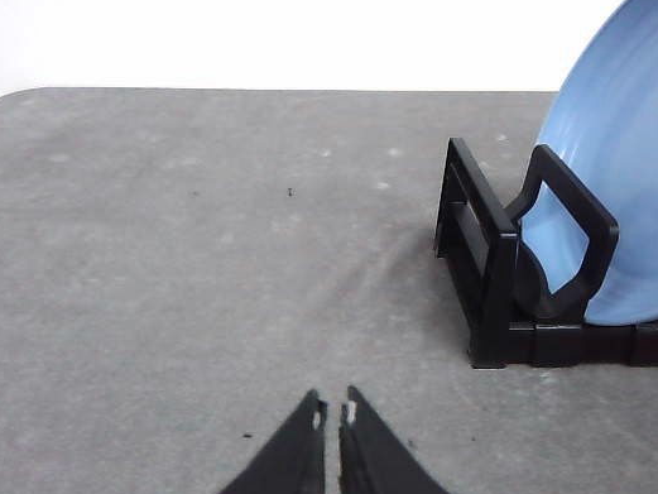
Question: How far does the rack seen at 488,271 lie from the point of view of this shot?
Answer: 27.1 centimetres.

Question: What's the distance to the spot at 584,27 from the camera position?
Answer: 68.8 centimetres.

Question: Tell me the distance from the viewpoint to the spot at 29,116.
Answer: 63.3 centimetres.

